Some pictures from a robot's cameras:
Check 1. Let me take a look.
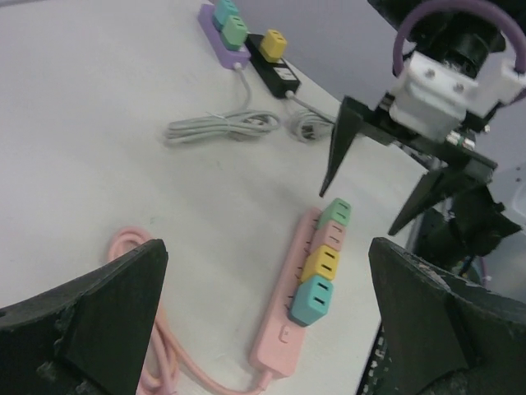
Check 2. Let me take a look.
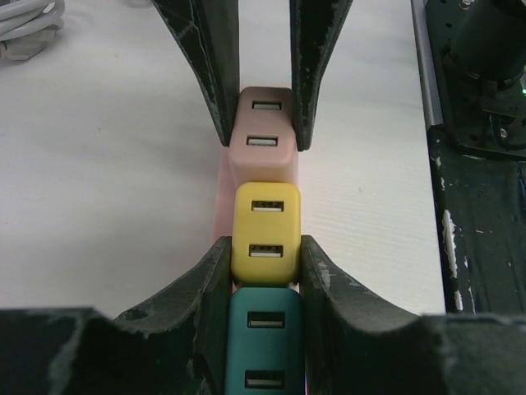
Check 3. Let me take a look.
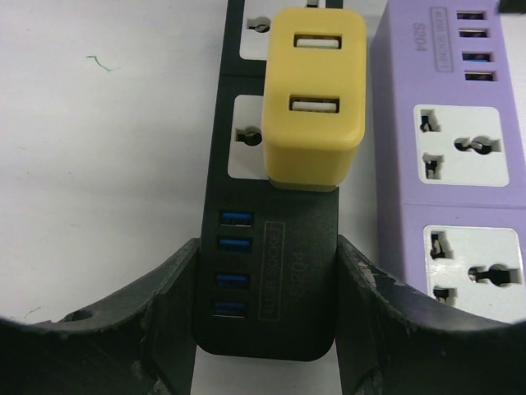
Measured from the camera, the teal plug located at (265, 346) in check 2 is 0.111m away.
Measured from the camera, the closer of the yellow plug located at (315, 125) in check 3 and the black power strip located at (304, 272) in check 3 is the yellow plug.
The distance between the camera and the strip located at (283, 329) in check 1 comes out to 0.374m.
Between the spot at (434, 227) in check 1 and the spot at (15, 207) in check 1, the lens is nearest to the spot at (15, 207) in check 1.
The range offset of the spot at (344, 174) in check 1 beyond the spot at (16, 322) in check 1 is 0.554m.
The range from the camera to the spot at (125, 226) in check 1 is 0.401m.
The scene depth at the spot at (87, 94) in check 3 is 0.186m.
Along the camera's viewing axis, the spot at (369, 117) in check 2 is 0.276m out.
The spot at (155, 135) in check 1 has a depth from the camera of 0.499m.
